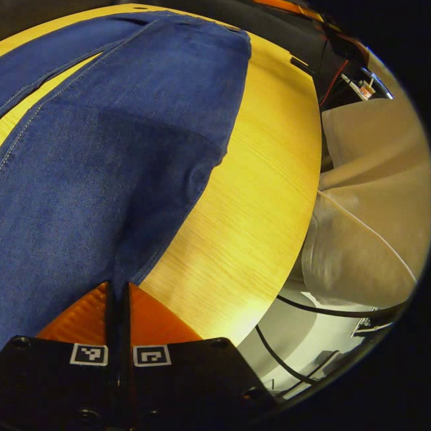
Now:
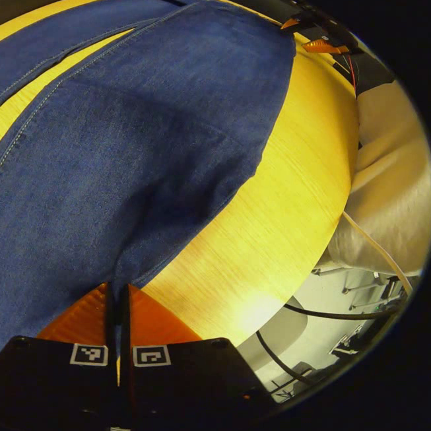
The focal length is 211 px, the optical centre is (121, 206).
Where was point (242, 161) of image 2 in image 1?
[207, 150]
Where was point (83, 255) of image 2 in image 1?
[77, 256]
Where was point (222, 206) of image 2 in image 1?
[199, 193]
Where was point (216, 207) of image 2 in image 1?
[193, 193]
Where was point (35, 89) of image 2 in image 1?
[19, 113]
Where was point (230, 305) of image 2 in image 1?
[228, 289]
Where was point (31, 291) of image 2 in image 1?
[30, 299]
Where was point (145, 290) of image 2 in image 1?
[143, 287]
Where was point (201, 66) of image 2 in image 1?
[163, 80]
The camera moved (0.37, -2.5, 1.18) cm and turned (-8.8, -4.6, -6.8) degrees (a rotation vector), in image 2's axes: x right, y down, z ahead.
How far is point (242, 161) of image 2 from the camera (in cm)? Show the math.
Match in image 1: (207, 150)
Lens distortion: too large to triangulate
Estimated depth ≈ 14.5 cm
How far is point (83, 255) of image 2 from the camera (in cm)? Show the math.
Match in image 1: (77, 256)
Lens distortion: too large to triangulate
Estimated depth ≈ 14.9 cm
